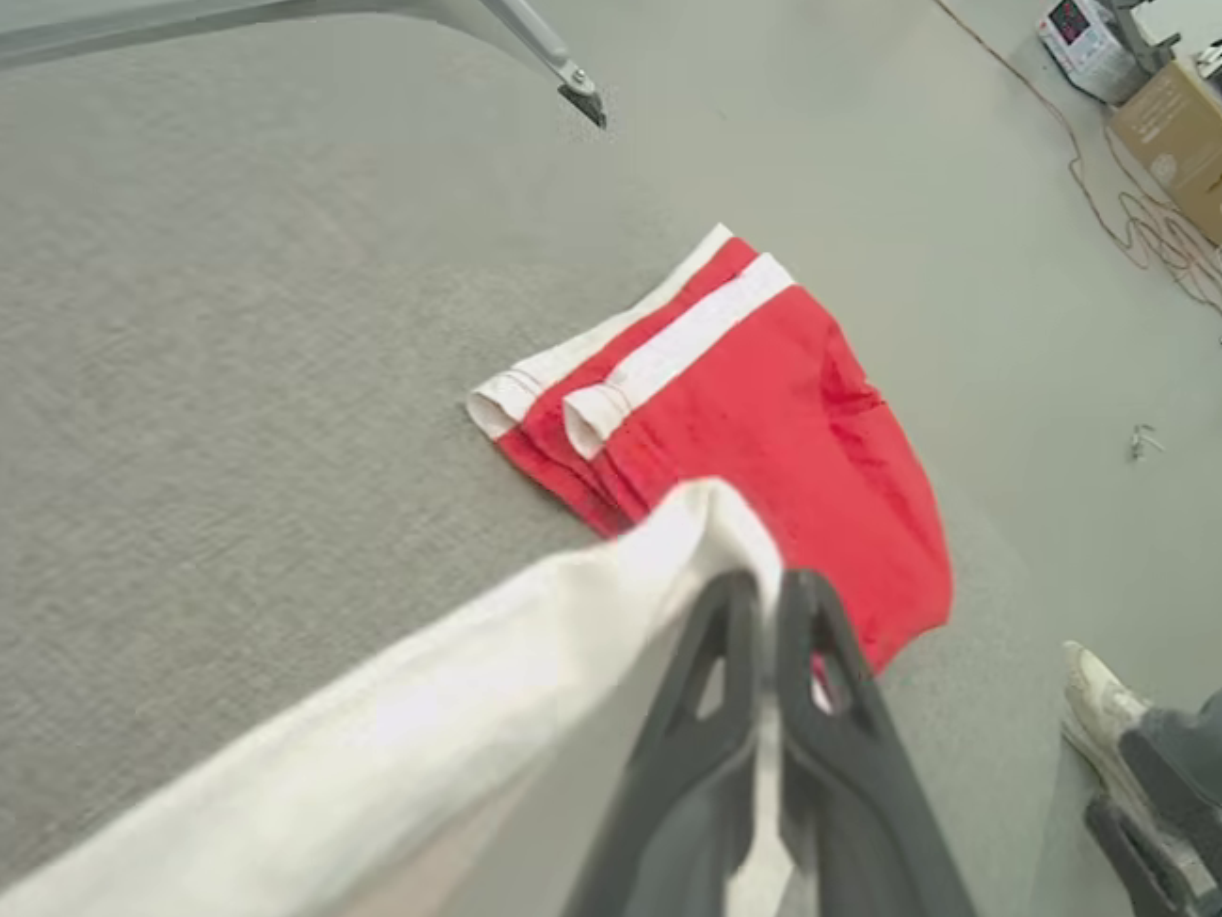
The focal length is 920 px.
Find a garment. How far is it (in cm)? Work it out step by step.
Location: (708, 388)
Edge pixels: (605, 322), (917, 633)
Apparent size = √((917 - 605)² + (633 - 322)²) = 441 px
Physical size ≈ 16.0 cm
Depth = focal length · physical size / apparent size = 920 · 16.0 / 441 = 33.4 cm
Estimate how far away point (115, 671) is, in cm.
21.0
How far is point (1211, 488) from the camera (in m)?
1.872
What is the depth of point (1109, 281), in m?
2.116
